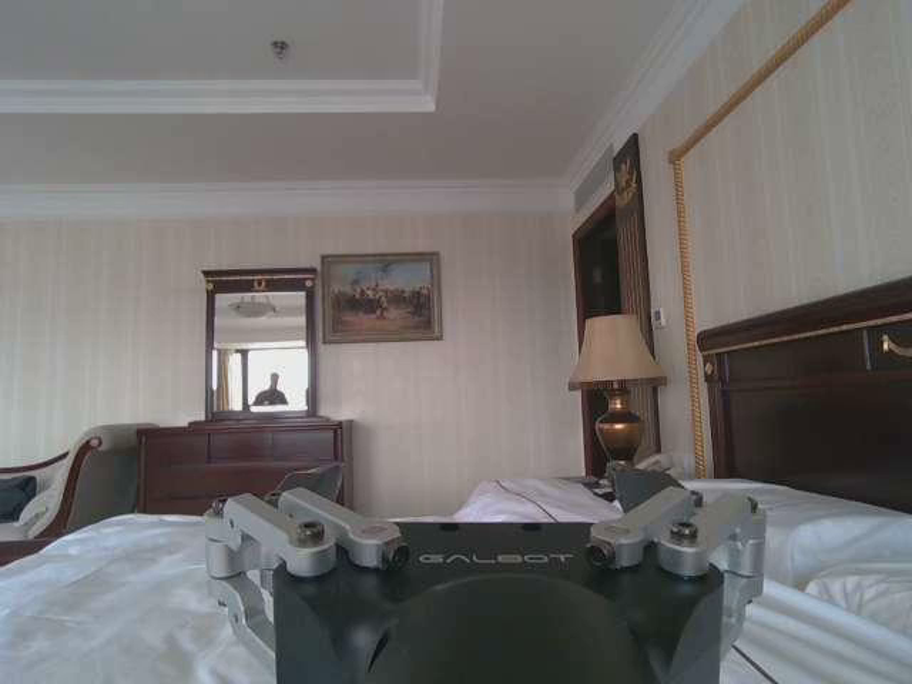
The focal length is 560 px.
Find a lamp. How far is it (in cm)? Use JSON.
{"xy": [616, 356], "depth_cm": 242.5}
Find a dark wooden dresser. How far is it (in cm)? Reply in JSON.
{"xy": [194, 463], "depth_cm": 314.0}
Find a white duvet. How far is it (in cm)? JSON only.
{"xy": [111, 604], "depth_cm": 97.3}
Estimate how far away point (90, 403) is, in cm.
360.1
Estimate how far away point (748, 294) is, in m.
1.885
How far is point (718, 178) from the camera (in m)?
2.052
